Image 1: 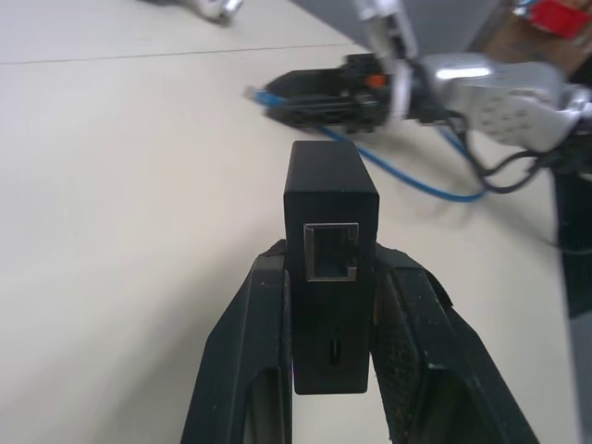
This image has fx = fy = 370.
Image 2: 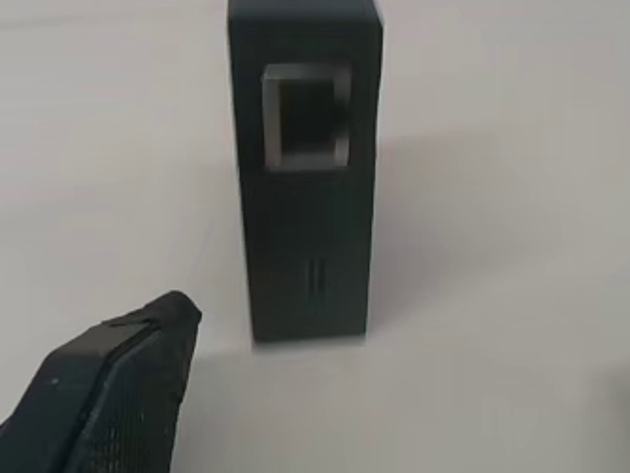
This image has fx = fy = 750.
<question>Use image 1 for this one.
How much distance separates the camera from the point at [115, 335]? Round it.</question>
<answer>Approx. 13 cm</answer>
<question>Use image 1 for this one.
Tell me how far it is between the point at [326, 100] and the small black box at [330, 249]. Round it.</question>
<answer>Approx. 25 cm</answer>
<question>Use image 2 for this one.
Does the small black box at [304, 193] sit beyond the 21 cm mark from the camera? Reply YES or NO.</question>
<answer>NO</answer>
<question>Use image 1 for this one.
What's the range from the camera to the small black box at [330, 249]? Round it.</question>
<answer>Approx. 8 cm</answer>
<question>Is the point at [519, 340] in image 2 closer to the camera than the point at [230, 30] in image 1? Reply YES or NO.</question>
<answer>YES</answer>
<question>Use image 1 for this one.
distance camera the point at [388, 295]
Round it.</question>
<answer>Approx. 7 cm</answer>
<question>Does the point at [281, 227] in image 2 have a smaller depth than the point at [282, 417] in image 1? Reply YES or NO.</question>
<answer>NO</answer>
